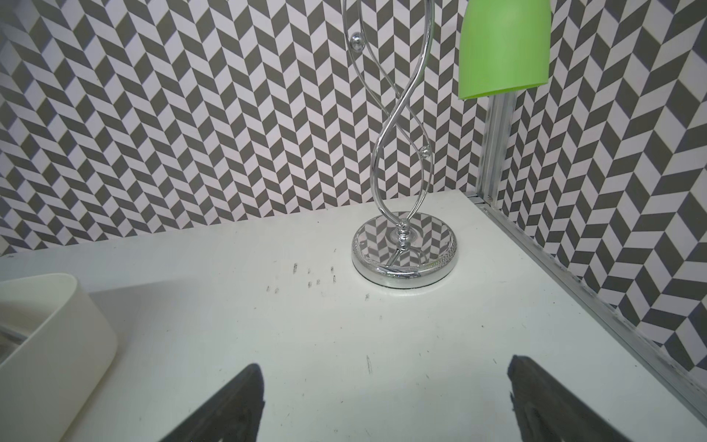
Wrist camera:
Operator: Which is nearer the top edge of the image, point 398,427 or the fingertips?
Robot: The fingertips are closer to the top edge than point 398,427.
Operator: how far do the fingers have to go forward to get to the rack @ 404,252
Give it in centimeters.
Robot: Estimated 21.1 centimeters.
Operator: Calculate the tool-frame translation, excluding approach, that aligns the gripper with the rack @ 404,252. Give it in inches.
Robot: Shift 2.0 inches right and 3.2 inches down.
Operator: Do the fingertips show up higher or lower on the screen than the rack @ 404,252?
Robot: The fingertips are lower in the photo.
